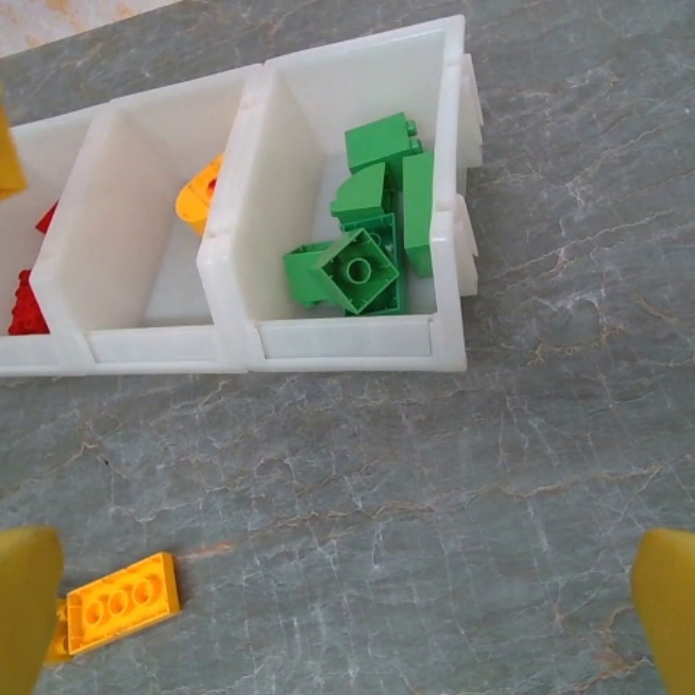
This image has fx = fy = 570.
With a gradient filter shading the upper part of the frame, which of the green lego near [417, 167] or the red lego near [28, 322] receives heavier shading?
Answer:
The green lego.
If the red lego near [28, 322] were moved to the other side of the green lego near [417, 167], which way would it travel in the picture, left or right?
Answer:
Right.
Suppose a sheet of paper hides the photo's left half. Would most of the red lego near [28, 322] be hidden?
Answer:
Yes.
